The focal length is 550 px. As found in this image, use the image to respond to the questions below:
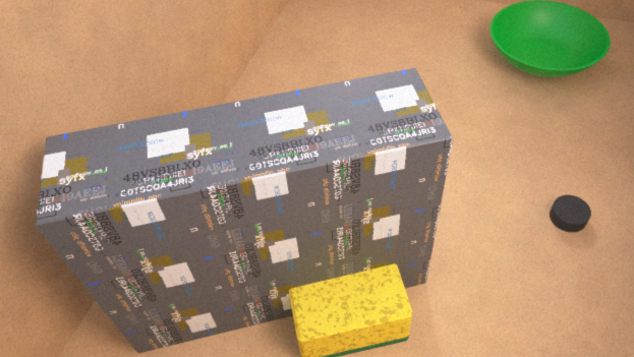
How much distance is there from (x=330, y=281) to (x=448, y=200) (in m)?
0.139

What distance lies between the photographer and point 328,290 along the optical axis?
1.178 ft

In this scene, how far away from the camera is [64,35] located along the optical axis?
32.7 centimetres

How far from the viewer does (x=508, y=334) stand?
37.2cm

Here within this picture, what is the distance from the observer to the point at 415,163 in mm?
292

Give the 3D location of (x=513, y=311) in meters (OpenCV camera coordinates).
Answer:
(0.139, 0.094, 0.383)

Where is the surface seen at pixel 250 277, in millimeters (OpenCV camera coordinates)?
(-41, 61, 340)

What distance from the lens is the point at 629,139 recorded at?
478mm

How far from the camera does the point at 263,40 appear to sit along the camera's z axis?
600 mm

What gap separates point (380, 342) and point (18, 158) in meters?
0.246

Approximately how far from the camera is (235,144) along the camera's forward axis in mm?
288

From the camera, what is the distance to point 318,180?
0.933ft

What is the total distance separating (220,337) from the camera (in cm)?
38.6

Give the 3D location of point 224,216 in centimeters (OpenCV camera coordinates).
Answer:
(-4.8, 2.0, 29.0)
